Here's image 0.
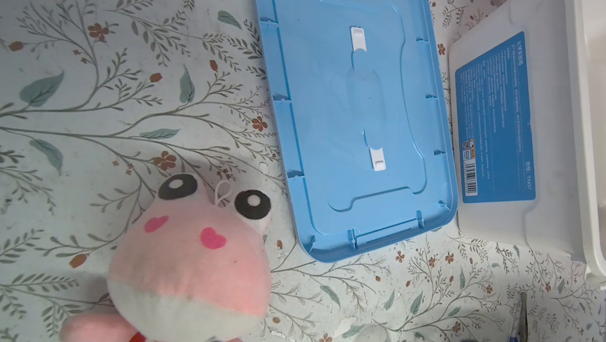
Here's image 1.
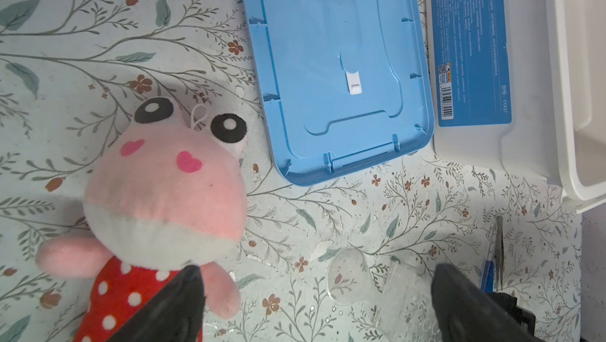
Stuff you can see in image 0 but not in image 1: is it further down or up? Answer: up
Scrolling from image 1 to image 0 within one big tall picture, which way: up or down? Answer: up
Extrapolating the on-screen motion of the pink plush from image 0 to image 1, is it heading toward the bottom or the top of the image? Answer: the top
